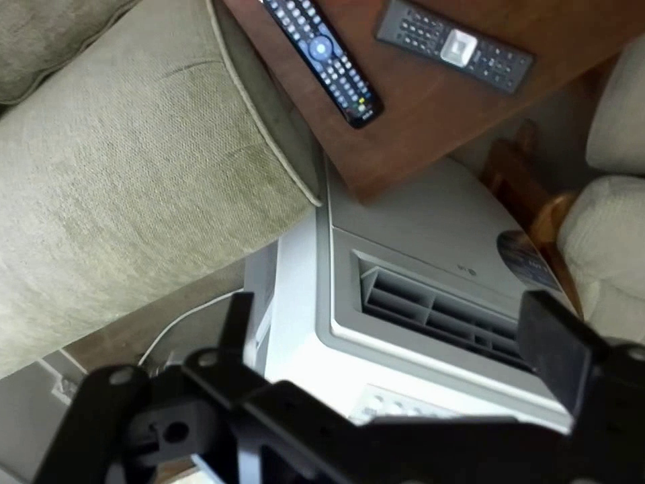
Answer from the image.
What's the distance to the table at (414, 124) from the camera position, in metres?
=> about 0.653 metres
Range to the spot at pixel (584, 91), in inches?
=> about 46.5 inches
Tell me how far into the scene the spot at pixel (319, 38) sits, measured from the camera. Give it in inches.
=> about 22.5 inches
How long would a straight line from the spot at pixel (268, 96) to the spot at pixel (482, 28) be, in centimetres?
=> about 27.0 centimetres
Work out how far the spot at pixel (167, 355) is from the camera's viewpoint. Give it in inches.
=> about 60.7 inches
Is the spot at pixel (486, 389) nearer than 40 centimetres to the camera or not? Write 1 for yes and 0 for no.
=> 0
